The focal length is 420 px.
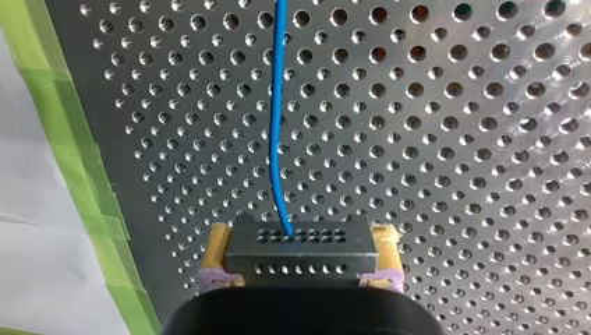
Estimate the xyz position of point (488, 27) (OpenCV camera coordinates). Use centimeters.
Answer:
(9.4, -7.5, 20.7)

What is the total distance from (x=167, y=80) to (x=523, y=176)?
224mm

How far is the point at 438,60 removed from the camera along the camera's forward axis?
22.2 cm

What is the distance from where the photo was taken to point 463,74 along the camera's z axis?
22.3 centimetres

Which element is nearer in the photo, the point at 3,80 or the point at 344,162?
the point at 344,162

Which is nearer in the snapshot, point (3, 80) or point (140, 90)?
point (140, 90)

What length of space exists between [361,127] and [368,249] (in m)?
0.149

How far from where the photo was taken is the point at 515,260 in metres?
0.287

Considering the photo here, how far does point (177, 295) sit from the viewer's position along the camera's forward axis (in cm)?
40.3

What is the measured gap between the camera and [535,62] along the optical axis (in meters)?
0.212

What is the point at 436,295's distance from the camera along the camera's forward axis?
32.3 cm

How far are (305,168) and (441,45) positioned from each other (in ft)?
0.367

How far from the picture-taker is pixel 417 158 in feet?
0.847

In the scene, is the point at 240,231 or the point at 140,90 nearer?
the point at 240,231

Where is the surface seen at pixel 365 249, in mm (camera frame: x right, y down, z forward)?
(19, 19, 116)

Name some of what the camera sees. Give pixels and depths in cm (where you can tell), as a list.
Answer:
- black connector (300, 257): 11.5 cm
- perforated counter (452, 140): 24.6 cm
- blue cable (276, 105)

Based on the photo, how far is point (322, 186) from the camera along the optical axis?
0.287 meters

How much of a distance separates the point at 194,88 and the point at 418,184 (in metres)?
0.155
